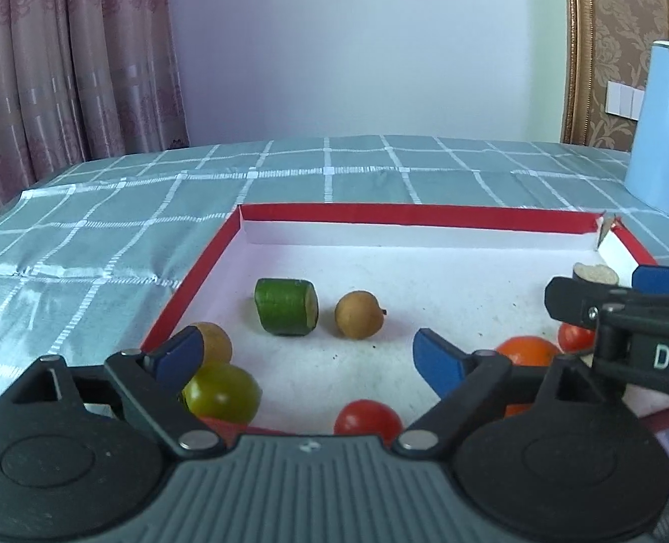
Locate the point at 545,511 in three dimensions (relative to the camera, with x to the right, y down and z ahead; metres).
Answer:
(0.031, 0.036, 0.040)

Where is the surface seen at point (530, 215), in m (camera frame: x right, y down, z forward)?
(0.157, -0.042, 0.269)

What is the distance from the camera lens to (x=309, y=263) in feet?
0.90

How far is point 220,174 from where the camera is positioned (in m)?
0.43

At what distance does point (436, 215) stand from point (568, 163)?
381 millimetres

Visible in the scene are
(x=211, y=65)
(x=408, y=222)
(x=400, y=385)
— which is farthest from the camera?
(x=211, y=65)

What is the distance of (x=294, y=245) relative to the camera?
295 millimetres

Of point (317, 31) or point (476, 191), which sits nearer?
point (476, 191)

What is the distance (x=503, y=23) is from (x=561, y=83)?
0.772 ft

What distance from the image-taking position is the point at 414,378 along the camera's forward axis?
185mm

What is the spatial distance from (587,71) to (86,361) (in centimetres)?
110.5

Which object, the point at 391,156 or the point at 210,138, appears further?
the point at 210,138

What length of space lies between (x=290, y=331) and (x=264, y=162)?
33.7cm

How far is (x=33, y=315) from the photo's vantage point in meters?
0.22

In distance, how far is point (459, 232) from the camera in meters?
0.28

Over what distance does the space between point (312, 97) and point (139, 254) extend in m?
0.92

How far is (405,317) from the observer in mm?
224

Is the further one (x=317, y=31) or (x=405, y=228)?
(x=317, y=31)

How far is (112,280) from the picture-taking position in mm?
256

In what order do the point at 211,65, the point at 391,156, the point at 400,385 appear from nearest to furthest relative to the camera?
the point at 400,385 → the point at 391,156 → the point at 211,65

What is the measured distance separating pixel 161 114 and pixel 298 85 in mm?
495

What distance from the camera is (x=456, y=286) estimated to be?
0.807 feet

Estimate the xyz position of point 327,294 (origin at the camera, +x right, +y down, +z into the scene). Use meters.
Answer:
(-0.005, 0.015, 0.243)
